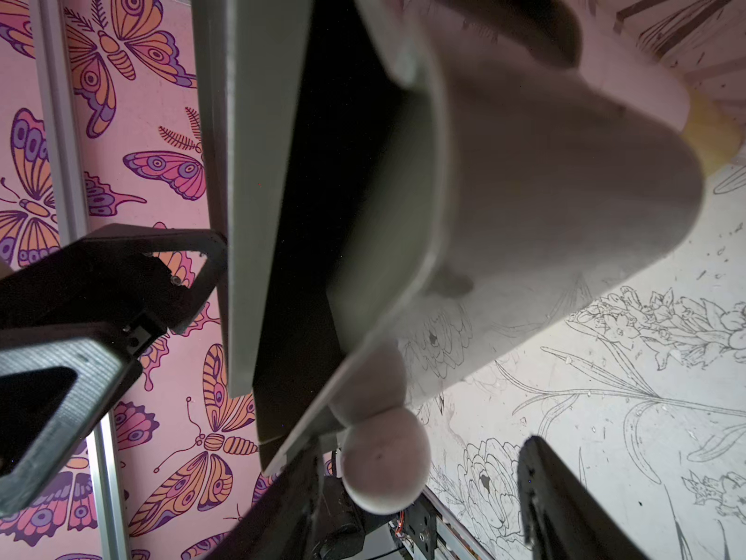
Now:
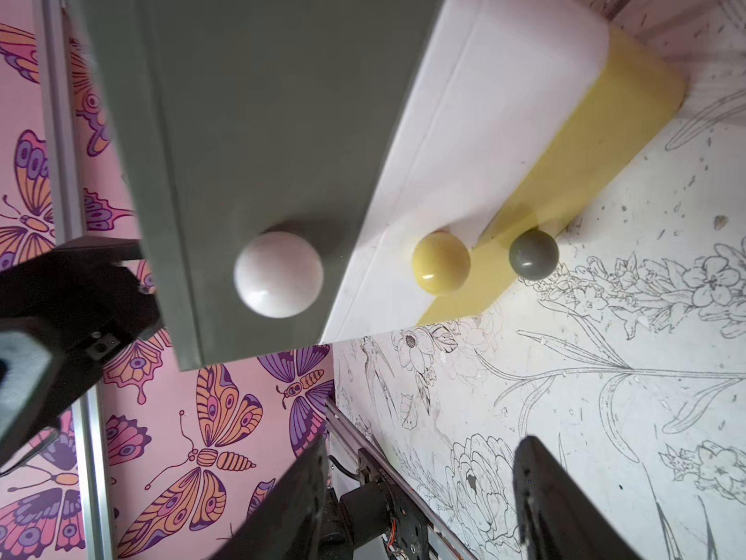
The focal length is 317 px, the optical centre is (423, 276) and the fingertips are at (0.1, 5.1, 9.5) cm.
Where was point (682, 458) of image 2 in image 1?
[705, 485]
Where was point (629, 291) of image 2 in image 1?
[663, 324]
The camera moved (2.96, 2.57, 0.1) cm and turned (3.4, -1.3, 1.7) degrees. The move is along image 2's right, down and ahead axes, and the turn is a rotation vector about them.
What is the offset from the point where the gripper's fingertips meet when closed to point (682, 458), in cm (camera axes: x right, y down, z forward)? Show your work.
Same point in image 1: (705, 485)
Lens distortion: small
Without the rotation = (705, 485) rotated by (-3.4, 1.3, -1.7) degrees = (737, 509)
Shift in x = 737 - 682 = 55 px
Pixels from centre = 737 - 423 = 314 px
Depth = (focal length × move right - pixels from centre × move ahead) / shift = (317 × 2.96 - 314 × 0.1) / 55 = (938.32 - 31.4) / 55 = 906.92 / 55 = 16.5 cm
Right of the camera ≈ 13.5 cm
Down from the camera ≈ 8.9 cm
From the fingertips = (right, down, depth) - fingertips = (13.5, 8.9, 16.5) - (0.1, 5.1, 9.5) = (13.4, 3.8, 7.0) cm
Between the fingers? no
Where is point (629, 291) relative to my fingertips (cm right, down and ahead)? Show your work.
Same point in image 1: (663, 324)
Lens distortion: small
Without the rotation = (663, 324) rotated by (-3.4, 1.3, -1.7) degrees = (679, 337)
Shift in x = 679 - 629 = 50 px
Pixels from centre = 679 - 423 = 256 px
Depth = (focal length × move right - pixels from centre × move ahead) / shift = (317 × 2.96 - 256 × 0.1) / 50 = (938.32 - 25.6) / 50 = 912.72 / 50 = 18.3 cm
Right of the camera = (x - centre x) × depth / focal length = (629 - 423) × 18.3 / 317 = 11.9 cm
Down from the camera = (y - centre y) × depth / focal length = (291 - 276) × 18.3 / 317 = 0.9 cm
From the fingertips = (right, down, depth) - fingertips = (11.9, 0.9, 18.3) - (0.1, 5.1, 9.5) = (11.8, -4.2, 8.8) cm
Between the fingers? no
